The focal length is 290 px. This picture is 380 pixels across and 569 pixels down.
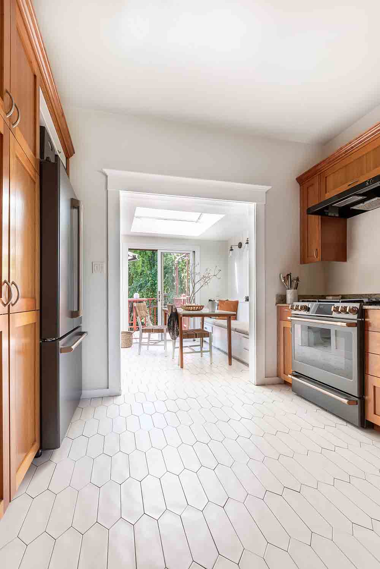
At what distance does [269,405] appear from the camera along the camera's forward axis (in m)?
2.46

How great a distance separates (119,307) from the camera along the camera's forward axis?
8.81ft

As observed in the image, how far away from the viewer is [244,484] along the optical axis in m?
1.44

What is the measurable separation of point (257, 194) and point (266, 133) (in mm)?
626

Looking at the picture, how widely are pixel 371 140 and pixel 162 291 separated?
467cm

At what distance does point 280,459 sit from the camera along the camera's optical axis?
166 cm

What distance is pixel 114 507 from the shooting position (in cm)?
128

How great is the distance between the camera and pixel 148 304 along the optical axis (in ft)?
21.2

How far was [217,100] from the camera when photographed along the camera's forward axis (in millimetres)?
2496

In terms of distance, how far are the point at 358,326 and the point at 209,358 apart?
2380 mm

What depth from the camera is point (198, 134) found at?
2.88 metres

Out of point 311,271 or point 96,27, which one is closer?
point 96,27

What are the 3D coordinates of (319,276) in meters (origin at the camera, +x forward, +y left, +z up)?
(3.28, -1.46, 0.09)

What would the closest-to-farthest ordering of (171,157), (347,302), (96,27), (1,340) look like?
(1,340) < (96,27) < (347,302) < (171,157)

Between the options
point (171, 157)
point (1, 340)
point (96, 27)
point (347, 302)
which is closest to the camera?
point (1, 340)

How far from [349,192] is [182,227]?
3.49m

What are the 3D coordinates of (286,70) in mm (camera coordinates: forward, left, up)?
(2166, -721, 1603)

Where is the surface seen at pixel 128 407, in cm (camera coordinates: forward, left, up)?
(243, 52, -103)

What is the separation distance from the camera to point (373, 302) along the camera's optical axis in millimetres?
2078

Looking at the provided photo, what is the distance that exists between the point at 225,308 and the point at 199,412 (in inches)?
144

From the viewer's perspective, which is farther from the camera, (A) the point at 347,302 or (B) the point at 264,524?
(A) the point at 347,302

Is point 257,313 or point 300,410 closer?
point 300,410

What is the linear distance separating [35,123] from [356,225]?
2.80 m
